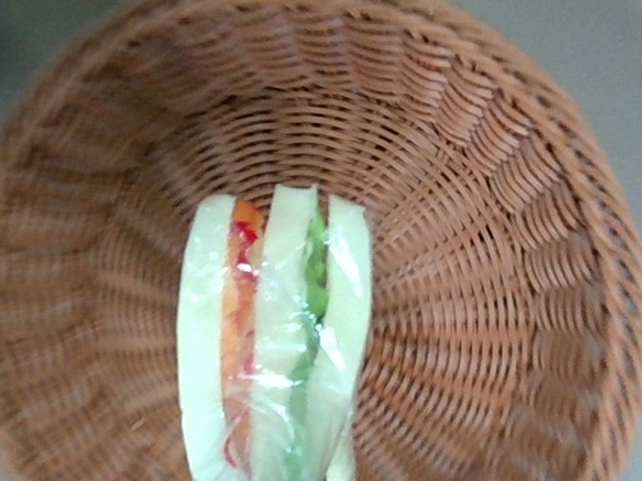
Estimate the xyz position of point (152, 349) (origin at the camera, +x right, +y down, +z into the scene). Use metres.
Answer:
(-0.084, 0.055, 0.297)

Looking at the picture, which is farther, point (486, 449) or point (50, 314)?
point (50, 314)

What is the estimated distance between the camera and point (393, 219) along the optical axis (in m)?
0.27

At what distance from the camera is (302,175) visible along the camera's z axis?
279 mm

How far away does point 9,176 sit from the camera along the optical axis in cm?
26.4

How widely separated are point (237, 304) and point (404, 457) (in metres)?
0.17

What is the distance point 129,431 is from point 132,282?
79mm

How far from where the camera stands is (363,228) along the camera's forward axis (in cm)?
15.9

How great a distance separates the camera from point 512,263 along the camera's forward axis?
0.859 ft

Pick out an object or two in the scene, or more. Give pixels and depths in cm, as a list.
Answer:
- basket (503, 225): 26.2 cm
- sandwich (272, 360): 13.3 cm

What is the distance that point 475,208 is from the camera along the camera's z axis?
263 mm

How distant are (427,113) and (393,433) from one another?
15.0 centimetres

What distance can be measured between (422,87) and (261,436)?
0.562 ft

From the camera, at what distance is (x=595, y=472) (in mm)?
217

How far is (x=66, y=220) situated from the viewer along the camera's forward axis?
0.29 metres

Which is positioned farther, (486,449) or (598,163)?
(486,449)

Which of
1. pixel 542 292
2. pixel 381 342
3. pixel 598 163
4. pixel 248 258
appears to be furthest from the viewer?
pixel 381 342

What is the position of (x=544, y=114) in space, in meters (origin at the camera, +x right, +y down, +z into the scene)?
(0.082, -0.046, 0.216)
